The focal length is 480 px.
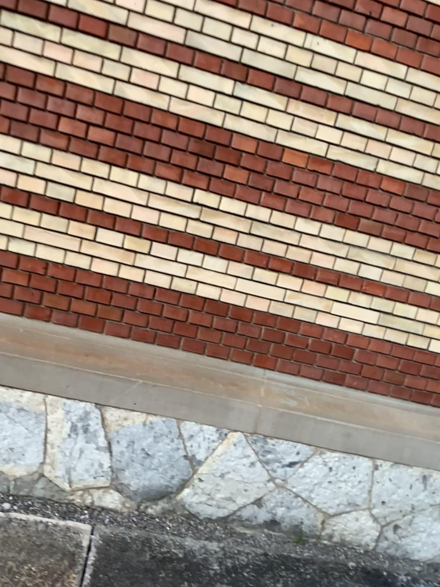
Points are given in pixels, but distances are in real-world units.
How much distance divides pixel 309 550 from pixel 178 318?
1.35m

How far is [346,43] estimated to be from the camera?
7.14 feet

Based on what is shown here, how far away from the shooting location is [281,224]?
2.31m

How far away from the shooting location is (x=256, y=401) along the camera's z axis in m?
2.39

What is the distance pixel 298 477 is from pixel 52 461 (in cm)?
122

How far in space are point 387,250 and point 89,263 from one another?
1440mm

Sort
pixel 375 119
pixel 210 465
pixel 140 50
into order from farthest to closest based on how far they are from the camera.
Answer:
pixel 210 465
pixel 375 119
pixel 140 50

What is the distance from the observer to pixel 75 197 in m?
2.19

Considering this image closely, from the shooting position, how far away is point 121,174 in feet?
7.18

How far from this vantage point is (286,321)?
2.42 m

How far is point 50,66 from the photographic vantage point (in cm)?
207

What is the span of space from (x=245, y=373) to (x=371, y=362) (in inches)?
26.1

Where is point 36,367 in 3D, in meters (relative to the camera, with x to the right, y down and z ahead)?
(-0.85, 0.37, 2.24)

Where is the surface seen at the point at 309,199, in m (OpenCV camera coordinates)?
(0.43, -0.42, 2.31)

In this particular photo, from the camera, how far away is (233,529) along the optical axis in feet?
8.02

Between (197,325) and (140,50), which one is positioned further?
(197,325)

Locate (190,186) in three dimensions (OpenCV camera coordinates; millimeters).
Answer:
(-134, -468, 2232)

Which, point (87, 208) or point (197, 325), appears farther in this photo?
point (197, 325)

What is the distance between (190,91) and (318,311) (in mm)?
1205

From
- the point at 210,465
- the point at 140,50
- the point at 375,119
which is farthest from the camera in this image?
the point at 210,465

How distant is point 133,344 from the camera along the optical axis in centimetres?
235

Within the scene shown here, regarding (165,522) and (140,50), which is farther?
(165,522)

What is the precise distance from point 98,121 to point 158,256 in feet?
2.15
